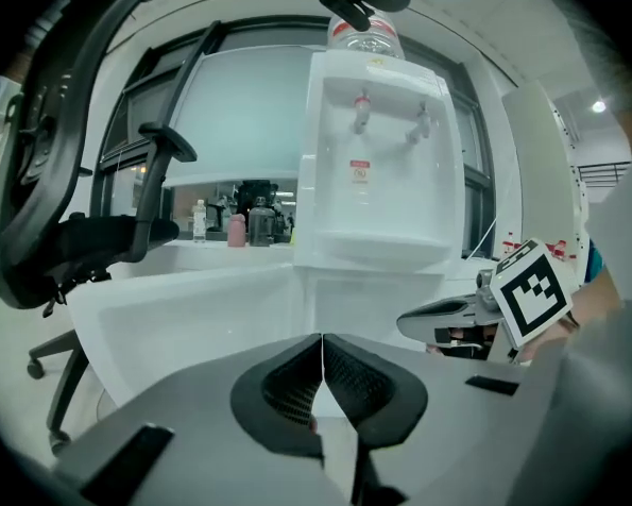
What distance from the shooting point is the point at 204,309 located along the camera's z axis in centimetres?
16.7

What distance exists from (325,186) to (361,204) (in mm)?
65

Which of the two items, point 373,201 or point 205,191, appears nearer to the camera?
point 373,201

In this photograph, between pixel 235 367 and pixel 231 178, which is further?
pixel 231 178

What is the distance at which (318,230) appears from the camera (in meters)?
0.231

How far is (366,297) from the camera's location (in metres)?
0.286

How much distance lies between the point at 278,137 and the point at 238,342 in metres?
1.015

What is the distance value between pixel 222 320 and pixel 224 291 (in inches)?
2.13

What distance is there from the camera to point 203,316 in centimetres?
16.9

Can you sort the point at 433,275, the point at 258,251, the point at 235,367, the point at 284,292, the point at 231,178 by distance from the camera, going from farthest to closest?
the point at 231,178 > the point at 258,251 > the point at 433,275 > the point at 284,292 > the point at 235,367

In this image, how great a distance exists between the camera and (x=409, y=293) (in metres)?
0.284

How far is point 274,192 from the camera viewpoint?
3.062 feet

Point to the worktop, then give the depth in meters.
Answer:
[190, 259], 0.524 meters

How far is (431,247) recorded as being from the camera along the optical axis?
0.200m

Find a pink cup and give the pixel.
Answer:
[236,232]

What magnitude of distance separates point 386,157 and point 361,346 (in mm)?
286

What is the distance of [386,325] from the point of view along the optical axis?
294 millimetres

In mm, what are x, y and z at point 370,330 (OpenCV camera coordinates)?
(110, 157, 296)

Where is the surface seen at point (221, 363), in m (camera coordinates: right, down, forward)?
(-0.047, 0.054, 0.063)
